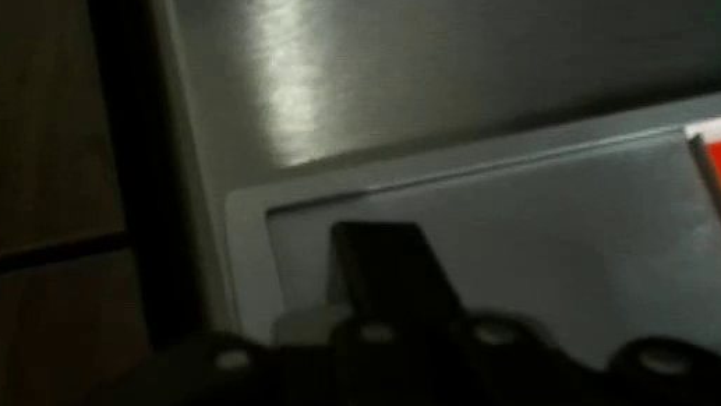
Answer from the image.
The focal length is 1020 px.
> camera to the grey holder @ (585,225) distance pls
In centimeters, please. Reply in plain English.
Looking through the camera, the grey holder @ (585,225) is about 20 cm away.
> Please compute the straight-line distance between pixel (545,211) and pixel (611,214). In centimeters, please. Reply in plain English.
distance from pixel (545,211) to pixel (611,214) is roughly 1 cm
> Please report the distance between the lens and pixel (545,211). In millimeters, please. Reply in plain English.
Looking through the camera, pixel (545,211) is about 196 mm away.
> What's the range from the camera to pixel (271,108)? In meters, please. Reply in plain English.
The range from the camera to pixel (271,108) is 0.20 m.
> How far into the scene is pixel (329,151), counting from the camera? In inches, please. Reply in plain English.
Pixel (329,151) is at a depth of 8 in.
